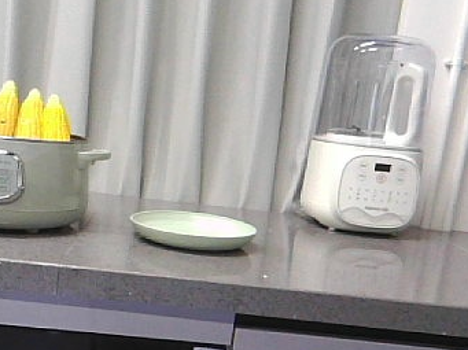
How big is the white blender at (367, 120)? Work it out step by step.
True span ≈ 35.7 cm
Edge pixels: (355, 230), (377, 35)
Span in the image = √((377 − 355)² + (230 − 35)²) = 196 px
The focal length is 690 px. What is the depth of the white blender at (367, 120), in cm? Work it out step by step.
Distance = focal length × true span ÷ span in the image = 690 × 35.7 ÷ 196 = 125.7 cm
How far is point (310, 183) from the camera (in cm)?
135.2
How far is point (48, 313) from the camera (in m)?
0.86
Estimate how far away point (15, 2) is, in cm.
134.9
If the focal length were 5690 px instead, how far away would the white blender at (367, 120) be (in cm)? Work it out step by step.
Distance = focal length × true span ÷ span in the image = 5690 × 35.7 ÷ 196 = 1036.4 cm
